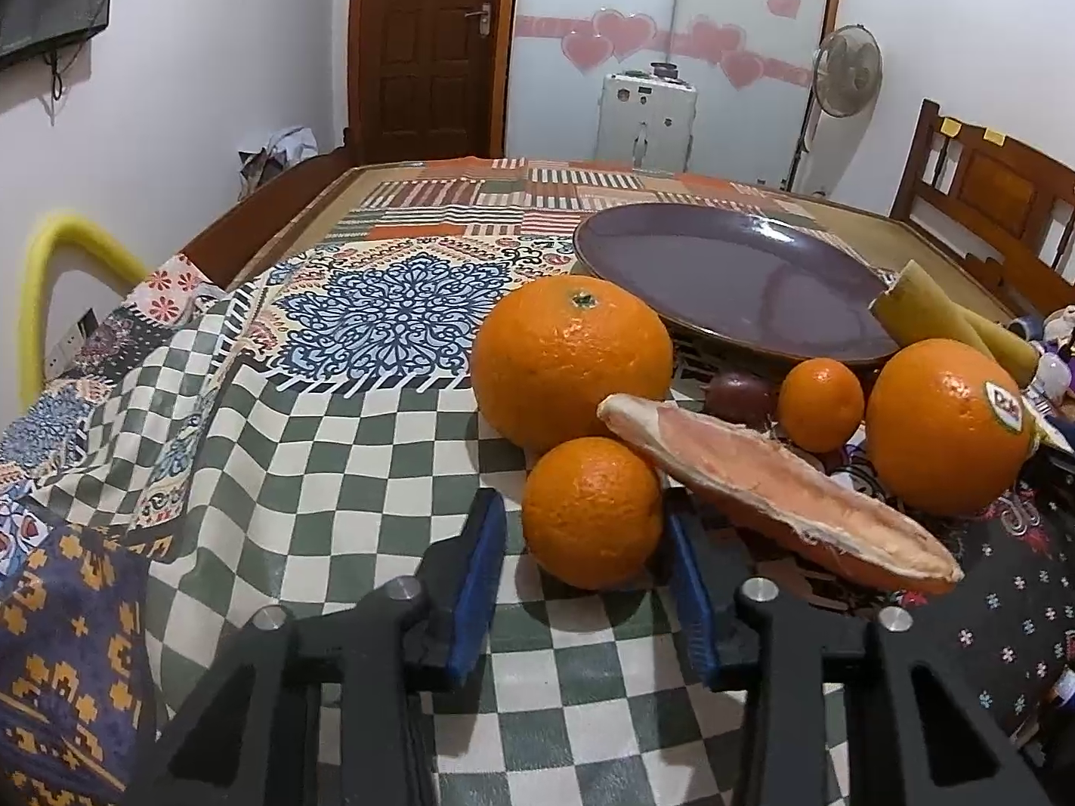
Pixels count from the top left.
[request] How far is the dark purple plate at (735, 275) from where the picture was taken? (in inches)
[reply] 10.2 in
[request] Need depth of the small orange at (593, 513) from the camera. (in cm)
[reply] 9.8 cm
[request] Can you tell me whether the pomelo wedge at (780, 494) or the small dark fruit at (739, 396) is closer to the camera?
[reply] the pomelo wedge
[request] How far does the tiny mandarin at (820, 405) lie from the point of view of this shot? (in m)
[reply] 0.145 m
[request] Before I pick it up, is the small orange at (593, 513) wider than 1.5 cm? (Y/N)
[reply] Y
